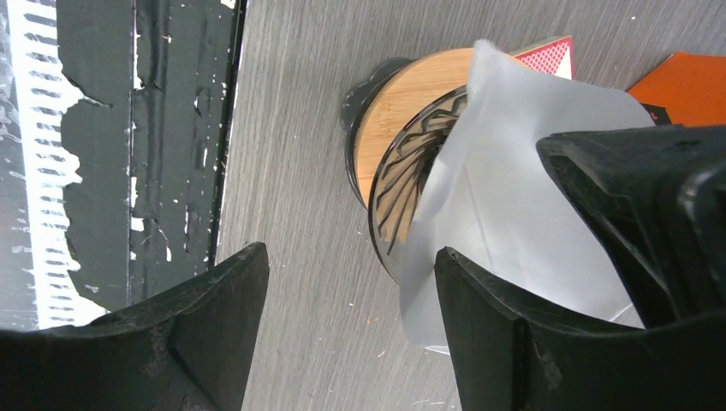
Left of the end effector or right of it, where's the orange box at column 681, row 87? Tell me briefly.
Going by the photo, right.
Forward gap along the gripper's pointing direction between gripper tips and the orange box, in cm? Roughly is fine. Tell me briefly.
Something like 16 cm.
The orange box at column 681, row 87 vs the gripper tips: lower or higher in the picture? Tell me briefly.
In the picture, the orange box at column 681, row 87 appears higher than the gripper tips.
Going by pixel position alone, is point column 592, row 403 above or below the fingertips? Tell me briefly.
In the photo, point column 592, row 403 is below the fingertips.
